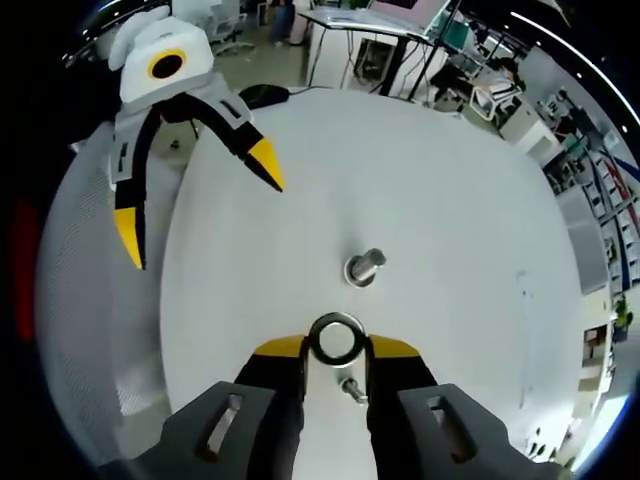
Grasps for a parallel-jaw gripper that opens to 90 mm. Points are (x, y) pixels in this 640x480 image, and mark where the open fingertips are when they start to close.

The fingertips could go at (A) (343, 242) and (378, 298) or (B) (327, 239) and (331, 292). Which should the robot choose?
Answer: A

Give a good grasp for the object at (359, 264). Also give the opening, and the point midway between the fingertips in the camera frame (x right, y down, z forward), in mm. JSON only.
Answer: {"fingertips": [[353, 251], [379, 281]], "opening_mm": 39, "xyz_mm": [37, 22, 204]}

